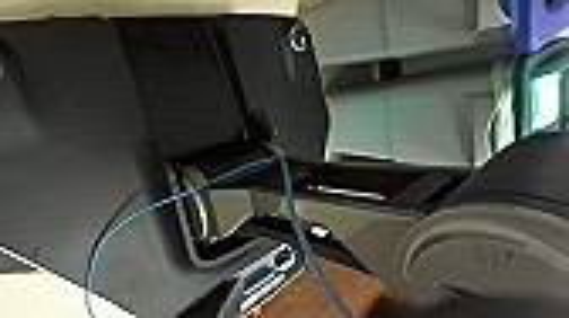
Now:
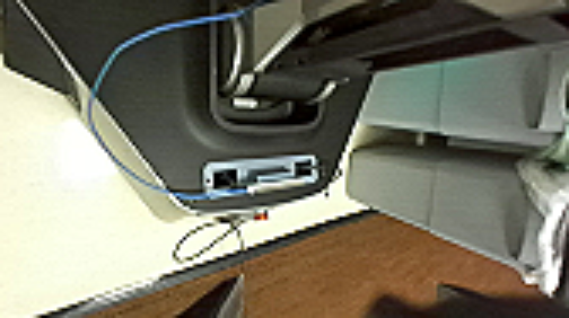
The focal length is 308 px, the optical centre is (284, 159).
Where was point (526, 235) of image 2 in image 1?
hidden
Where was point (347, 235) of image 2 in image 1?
hidden
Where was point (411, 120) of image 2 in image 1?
[368, 152]
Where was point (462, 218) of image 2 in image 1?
hidden
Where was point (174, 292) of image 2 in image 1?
out of view
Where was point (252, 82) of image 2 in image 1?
[222, 237]
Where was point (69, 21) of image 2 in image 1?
[46, 244]
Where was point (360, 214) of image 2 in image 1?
hidden
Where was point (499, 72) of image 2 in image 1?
[434, 110]
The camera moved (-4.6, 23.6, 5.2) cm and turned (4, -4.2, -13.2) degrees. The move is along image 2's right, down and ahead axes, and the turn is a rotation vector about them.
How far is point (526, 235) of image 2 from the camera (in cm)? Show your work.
Match in image 1: hidden, so can't triangulate
Depth ≈ 70.6 cm
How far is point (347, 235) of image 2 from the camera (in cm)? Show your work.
Match in image 1: hidden, so can't triangulate
Depth ≈ 128.0 cm
